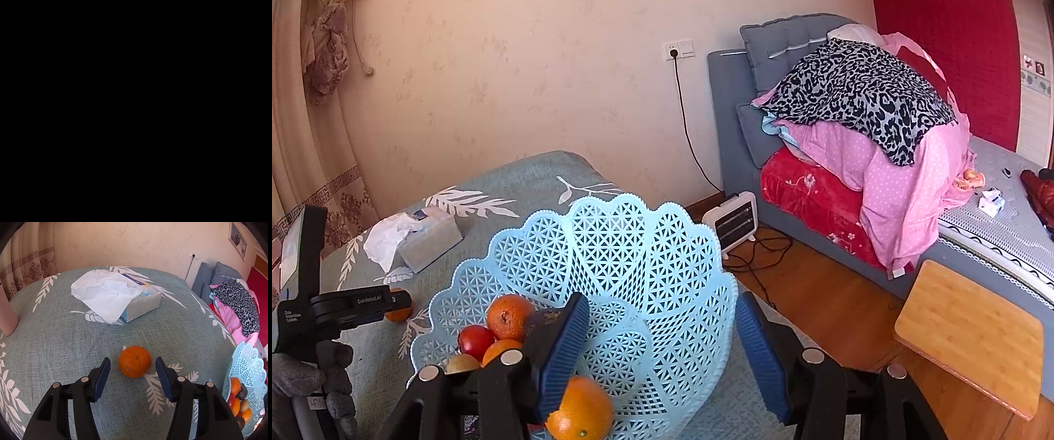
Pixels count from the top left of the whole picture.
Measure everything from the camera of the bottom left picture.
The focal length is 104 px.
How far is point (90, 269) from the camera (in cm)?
26.9
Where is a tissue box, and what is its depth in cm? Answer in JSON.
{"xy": [143, 305], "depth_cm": 17.7}
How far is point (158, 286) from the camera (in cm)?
28.8
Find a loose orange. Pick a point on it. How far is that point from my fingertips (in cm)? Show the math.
Where the fingertips would meet: pixel (132, 359), depth: about 13.1 cm
Loose orange: pixel (134, 361), depth: about 11.0 cm
Forward = object depth - fingertip depth = 11.0 - 13.1 = -2.1 cm
Right of the fingertips: about 0.2 cm
Down from the fingertips: about -0.3 cm
Distance = sqrt(forward^2 + right^2 + down^2) = sqrt((-2.1)^2 + 0.2^2 + (-0.3)^2) = 2.1 cm
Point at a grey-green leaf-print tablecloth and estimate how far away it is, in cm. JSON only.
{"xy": [58, 339], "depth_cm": 13.8}
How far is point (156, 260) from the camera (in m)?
0.879
